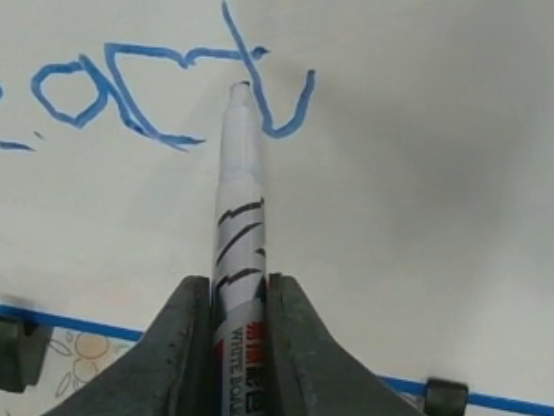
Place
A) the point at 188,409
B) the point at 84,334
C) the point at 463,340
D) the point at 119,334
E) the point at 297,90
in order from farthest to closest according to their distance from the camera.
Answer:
the point at 84,334 > the point at 119,334 > the point at 463,340 > the point at 297,90 > the point at 188,409

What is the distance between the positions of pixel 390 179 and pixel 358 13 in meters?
0.051

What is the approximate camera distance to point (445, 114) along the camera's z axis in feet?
0.628

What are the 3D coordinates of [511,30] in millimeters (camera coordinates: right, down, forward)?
(51, -39, 173)

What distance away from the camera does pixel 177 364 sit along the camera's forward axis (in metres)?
0.101

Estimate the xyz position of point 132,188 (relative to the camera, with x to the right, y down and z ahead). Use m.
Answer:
(-0.043, -0.006, 0.233)

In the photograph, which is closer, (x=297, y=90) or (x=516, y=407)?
(x=297, y=90)

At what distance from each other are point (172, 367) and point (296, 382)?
0.016 m

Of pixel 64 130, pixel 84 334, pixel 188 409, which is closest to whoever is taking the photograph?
pixel 188 409

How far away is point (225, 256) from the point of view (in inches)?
5.75

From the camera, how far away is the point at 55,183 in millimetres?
237

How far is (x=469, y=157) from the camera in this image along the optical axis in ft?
0.657

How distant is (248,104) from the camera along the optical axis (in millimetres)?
176

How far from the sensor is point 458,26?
0.174 m

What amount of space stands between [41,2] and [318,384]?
0.135 metres

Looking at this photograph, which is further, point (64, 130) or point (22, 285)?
point (22, 285)

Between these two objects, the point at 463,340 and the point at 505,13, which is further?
the point at 463,340

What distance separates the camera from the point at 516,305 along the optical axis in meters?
0.238

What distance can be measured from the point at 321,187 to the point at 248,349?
0.098 metres

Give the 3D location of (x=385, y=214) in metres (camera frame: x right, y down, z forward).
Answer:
(0.030, 0.002, 0.221)

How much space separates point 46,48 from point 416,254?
0.118m

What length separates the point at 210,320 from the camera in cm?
12.7

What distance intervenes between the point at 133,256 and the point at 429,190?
0.100m
